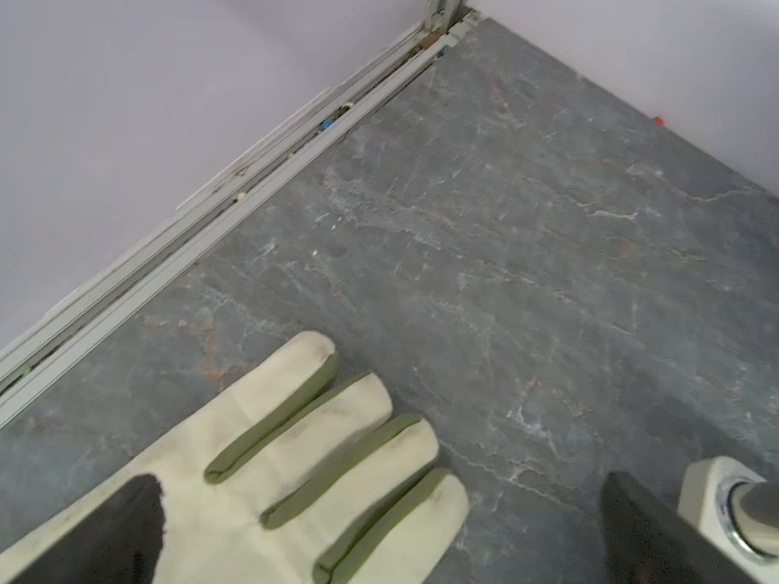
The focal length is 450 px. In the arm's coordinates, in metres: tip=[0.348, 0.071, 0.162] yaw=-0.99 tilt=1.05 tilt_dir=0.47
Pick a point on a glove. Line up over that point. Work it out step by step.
Glove: at (281, 509)
Spot straight below the gripper: (318, 530)
Error right in the image ≈ -0.019 m
Error up in the image ≈ 0.008 m
Image right, in the arm's axes = (cos(yaw), sin(yaw)) = (cos(-0.99), sin(-0.99)) = (0.549, -0.836)
Image up, in the arm's axes = (-sin(yaw), cos(yaw)) = (0.836, 0.549)
Move = error right × image right + error up × image up = -0.019 × (0.549, -0.836) + 0.008 × (0.836, 0.549) = (-0.004, 0.020) m
Goal = tip + move = (0.348, 0.071) + (-0.004, 0.020) = (0.344, 0.091) m
Distance to move = √((-0.004)² + 0.020²) = 0.02040 m
Lined up to begin with (within 0.02 m)? 0.02040 ≥ 0.02, so no
